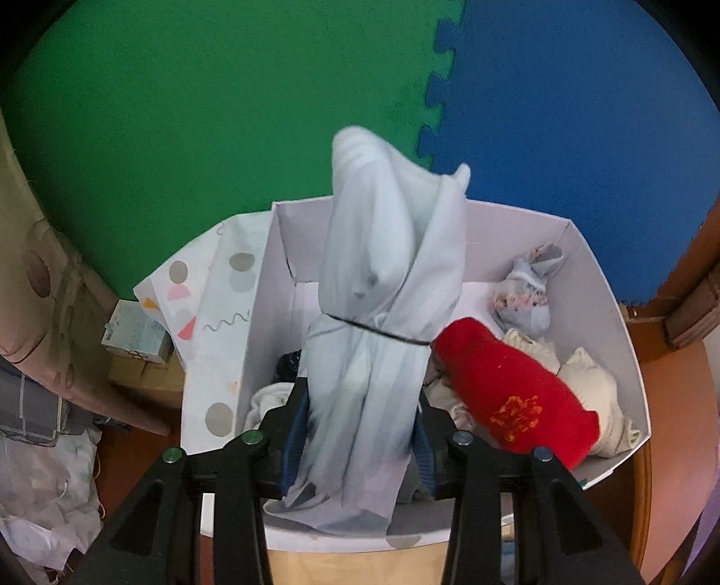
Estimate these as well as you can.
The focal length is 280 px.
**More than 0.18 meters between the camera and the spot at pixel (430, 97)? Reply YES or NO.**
YES

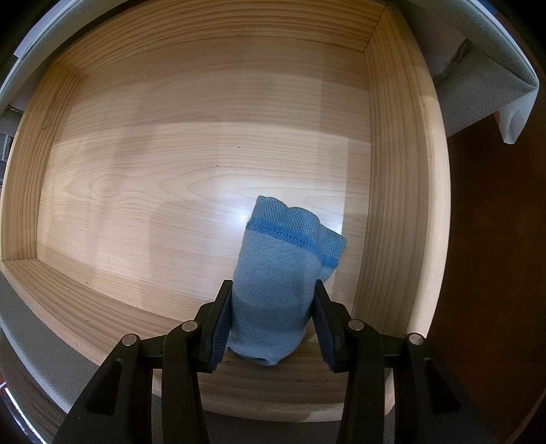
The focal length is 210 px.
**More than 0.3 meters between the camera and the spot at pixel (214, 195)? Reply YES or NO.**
NO

